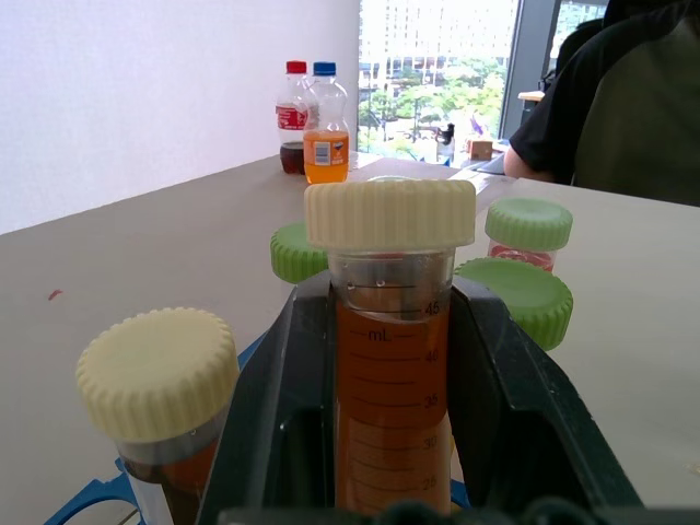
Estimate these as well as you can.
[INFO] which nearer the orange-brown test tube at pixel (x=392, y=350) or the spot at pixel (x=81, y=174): the orange-brown test tube at pixel (x=392, y=350)
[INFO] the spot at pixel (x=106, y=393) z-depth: 10 cm
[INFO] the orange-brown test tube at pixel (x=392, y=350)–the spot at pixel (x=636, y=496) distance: 4 cm
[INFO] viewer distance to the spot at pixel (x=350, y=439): 9 cm
